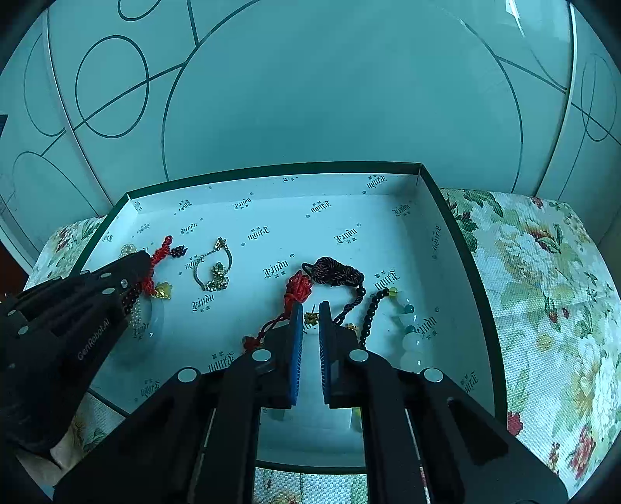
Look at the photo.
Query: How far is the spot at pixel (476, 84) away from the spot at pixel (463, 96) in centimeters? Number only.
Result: 2.4
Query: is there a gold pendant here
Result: yes
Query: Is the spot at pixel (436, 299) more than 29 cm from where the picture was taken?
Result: no
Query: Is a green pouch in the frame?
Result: no
